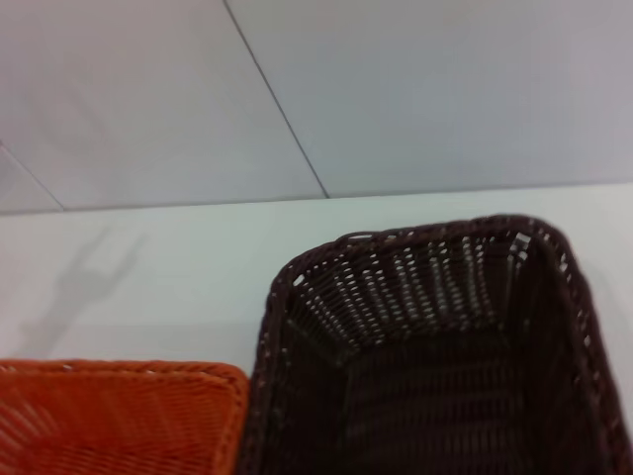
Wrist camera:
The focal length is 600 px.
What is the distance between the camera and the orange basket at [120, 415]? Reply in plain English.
The range from the camera to the orange basket at [120, 415] is 18.9 inches.
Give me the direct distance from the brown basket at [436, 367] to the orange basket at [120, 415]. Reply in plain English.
The estimated distance from the orange basket at [120, 415] to the brown basket at [436, 367] is 9.9 inches.
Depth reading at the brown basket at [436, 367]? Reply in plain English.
From where the picture was taken, the brown basket at [436, 367] is about 16.9 inches away.
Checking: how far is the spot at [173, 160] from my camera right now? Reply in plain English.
The spot at [173, 160] lies at roughly 25.7 inches from the camera.
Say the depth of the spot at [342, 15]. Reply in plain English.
Relative to the camera, the spot at [342, 15] sits at a depth of 17.8 inches.
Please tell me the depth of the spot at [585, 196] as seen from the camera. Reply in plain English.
In this image, the depth of the spot at [585, 196] is roughly 19.9 inches.
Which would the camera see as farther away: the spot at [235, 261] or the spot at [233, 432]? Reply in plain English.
Measured from the camera, the farther of the spot at [235, 261] and the spot at [233, 432] is the spot at [235, 261].
